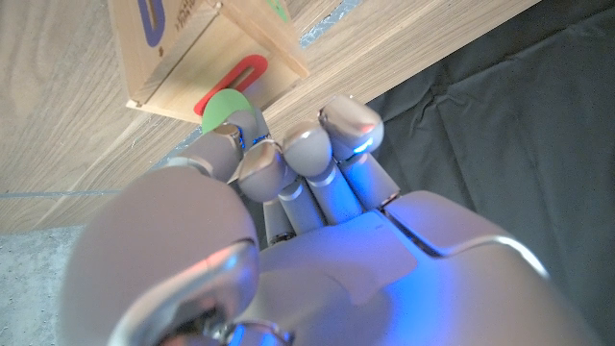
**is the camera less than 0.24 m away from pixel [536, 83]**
Nope.

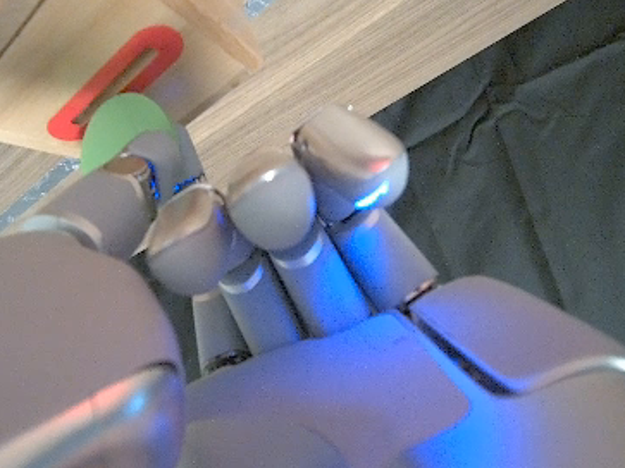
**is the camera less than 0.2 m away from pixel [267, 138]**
Nope.

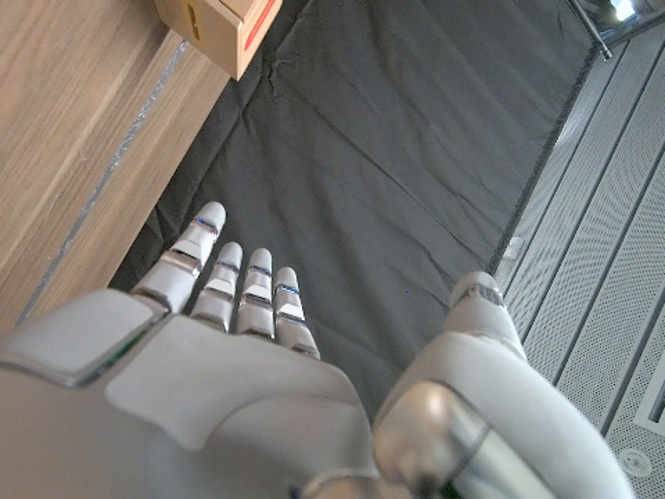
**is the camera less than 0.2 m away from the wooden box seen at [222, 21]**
Nope.

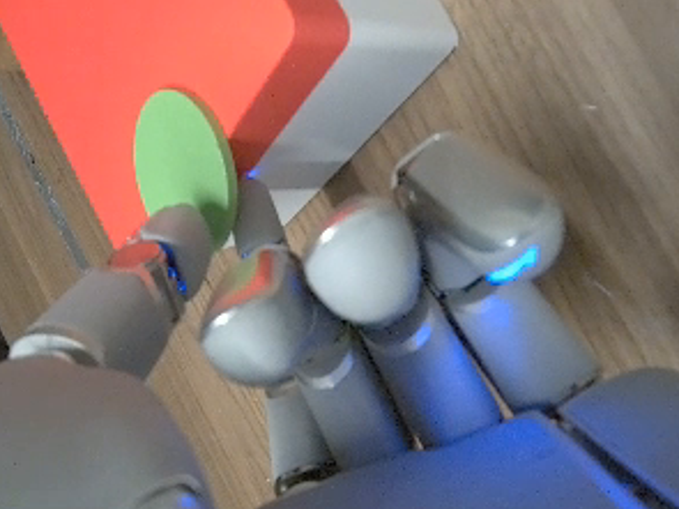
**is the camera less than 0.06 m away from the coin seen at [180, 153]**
Nope.

